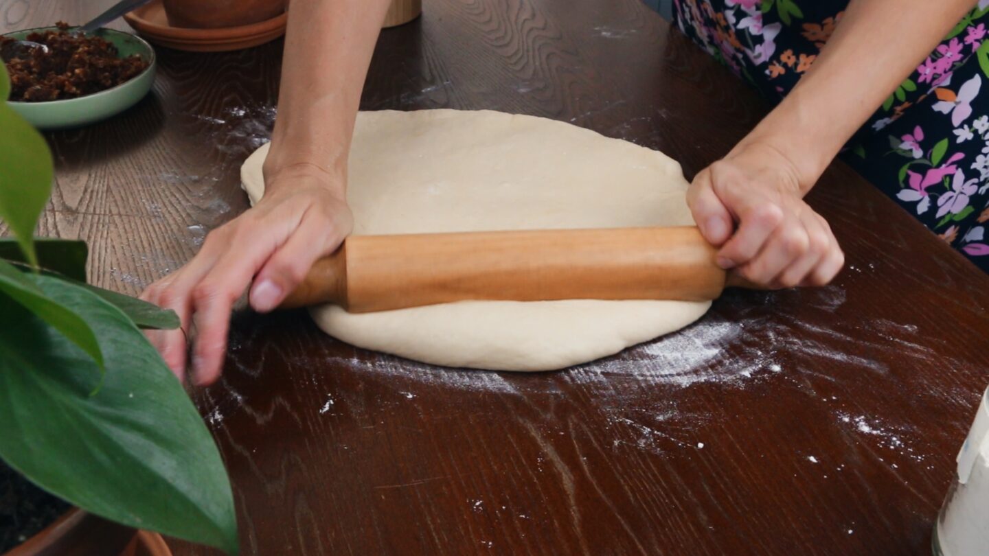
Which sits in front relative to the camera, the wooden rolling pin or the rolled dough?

the wooden rolling pin

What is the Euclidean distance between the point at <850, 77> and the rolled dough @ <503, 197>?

0.268 meters

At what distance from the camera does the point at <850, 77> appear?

0.833 meters

